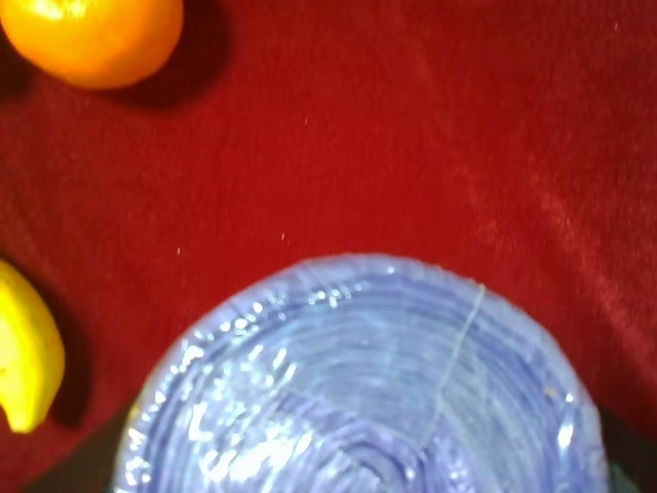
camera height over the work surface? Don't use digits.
Twelve inches.
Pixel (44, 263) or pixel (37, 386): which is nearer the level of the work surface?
Pixel (44, 263).
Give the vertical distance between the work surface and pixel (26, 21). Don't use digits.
Two inches.
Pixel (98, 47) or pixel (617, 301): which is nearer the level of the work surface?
Pixel (617, 301).
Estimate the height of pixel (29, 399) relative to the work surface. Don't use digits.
One inch.
